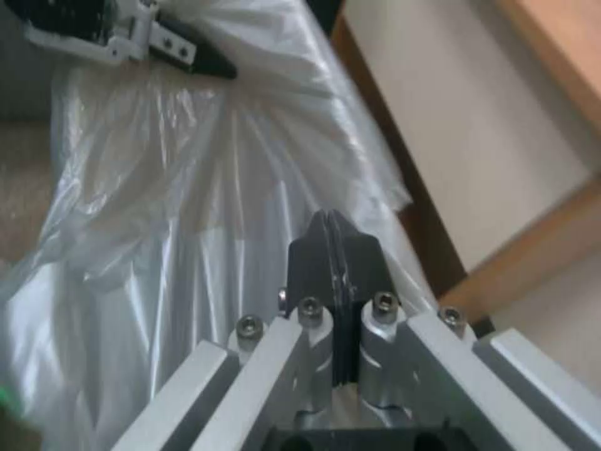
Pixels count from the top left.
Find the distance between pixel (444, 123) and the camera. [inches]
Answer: About 14.3 in.
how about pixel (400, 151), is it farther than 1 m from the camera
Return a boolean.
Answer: False
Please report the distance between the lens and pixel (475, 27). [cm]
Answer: About 32.2 cm.
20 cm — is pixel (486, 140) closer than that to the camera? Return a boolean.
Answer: False
